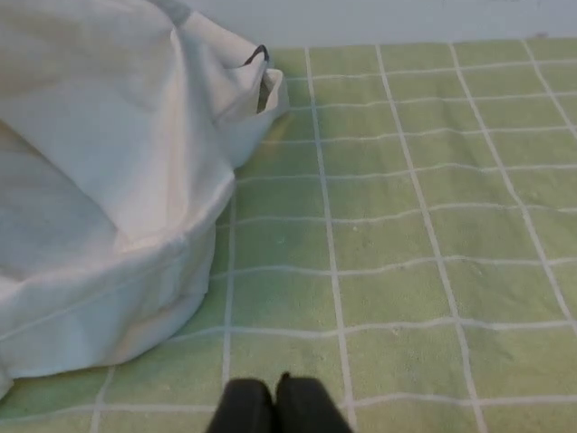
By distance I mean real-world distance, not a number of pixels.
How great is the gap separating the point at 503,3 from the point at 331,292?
284 millimetres

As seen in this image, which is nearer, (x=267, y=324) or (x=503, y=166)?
(x=267, y=324)

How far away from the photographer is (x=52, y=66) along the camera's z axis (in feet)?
1.25

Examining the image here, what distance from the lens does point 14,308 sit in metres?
0.28

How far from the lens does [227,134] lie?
41.0 centimetres

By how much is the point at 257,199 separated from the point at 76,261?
10.2 cm

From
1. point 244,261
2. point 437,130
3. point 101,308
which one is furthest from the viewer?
point 437,130

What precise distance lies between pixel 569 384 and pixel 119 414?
0.578 ft

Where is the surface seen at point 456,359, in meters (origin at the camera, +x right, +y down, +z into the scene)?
(0.068, 0.058, 0.340)

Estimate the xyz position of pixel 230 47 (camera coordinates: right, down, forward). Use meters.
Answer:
(-0.035, -0.102, 0.494)

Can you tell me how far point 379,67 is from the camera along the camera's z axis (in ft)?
1.80

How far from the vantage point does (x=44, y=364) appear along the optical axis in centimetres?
30.4

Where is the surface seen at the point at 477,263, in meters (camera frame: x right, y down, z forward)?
(0.087, 0.022, 0.389)

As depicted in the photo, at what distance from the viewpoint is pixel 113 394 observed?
0.32 m

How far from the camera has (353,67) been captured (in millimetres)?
547

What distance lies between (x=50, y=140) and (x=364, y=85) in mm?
212

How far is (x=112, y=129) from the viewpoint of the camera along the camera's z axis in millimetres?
399

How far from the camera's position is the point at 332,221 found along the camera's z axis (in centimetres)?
41.3

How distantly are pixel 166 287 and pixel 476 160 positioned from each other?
0.21 meters

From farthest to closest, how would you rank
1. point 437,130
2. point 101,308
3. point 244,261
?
point 437,130
point 244,261
point 101,308

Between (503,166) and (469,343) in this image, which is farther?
(503,166)

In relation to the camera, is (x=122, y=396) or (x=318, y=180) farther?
(x=318, y=180)

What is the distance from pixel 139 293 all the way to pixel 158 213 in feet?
0.19
